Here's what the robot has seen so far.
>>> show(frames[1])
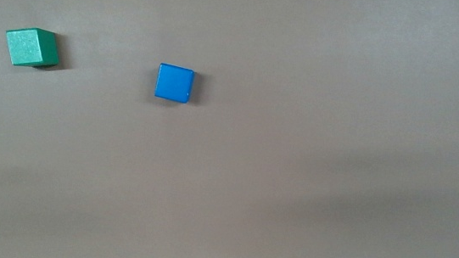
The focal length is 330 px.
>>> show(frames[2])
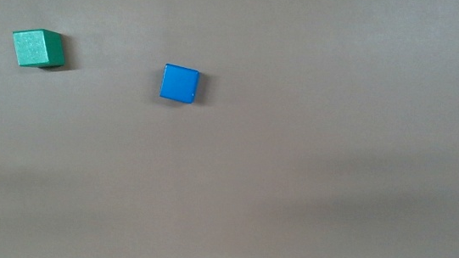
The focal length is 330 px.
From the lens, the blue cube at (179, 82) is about 48.7cm away.
